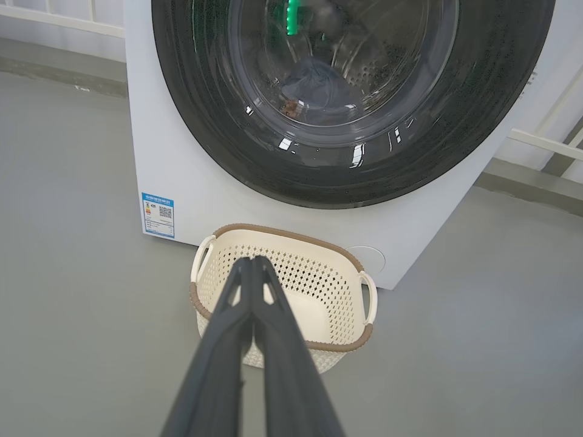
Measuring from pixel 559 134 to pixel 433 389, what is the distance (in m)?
1.305

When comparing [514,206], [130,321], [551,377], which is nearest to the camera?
[130,321]

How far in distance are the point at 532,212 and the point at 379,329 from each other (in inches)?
41.95

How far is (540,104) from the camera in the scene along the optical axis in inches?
46.75

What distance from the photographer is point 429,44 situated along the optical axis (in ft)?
1.259

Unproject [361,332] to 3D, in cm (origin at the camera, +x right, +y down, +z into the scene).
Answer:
(10.0, 16.5, 44.5)

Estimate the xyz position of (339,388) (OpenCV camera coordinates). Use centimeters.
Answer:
(7.6, 27.4, 48.9)

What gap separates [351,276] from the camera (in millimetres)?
537

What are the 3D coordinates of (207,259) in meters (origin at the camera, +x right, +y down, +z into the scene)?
(-0.137, 0.068, 0.476)

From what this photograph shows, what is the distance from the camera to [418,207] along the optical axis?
1.739 ft

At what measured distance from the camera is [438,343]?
0.618 meters

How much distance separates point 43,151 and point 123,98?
0.453 meters

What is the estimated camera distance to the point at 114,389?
0.399 metres

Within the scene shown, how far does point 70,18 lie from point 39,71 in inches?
9.45

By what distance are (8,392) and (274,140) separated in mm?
516

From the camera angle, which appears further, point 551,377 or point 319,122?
point 551,377

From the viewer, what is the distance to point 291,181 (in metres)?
0.467

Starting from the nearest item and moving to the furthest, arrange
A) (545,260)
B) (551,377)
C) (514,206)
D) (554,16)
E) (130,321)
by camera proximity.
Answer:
(554,16)
(130,321)
(551,377)
(545,260)
(514,206)

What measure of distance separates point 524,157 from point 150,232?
1616mm

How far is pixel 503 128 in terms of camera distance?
1.436 ft

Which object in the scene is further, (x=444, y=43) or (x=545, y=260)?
(x=545, y=260)

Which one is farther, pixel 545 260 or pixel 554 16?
pixel 545 260

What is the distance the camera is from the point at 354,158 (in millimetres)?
459
